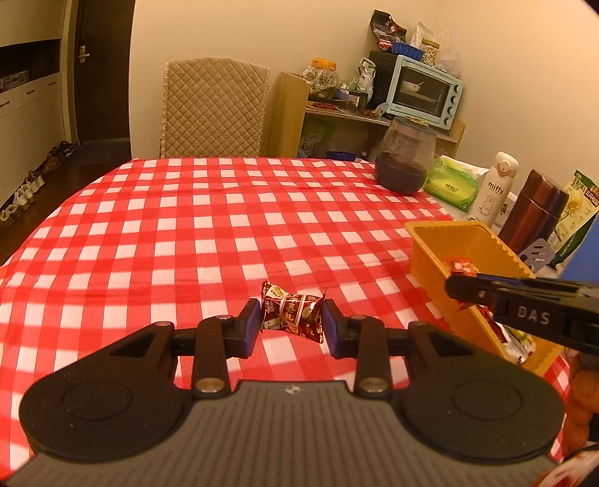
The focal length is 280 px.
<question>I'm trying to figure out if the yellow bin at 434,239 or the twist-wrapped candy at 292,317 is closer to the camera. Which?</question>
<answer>twist-wrapped candy</answer>
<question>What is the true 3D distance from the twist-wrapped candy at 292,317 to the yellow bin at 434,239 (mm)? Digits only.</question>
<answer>319</answer>
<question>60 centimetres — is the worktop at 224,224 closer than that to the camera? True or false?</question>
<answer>True</answer>
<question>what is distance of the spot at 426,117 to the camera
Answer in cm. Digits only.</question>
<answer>118</answer>
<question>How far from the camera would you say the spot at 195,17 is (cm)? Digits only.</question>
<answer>91</answer>
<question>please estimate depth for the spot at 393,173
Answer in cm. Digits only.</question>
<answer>57</answer>
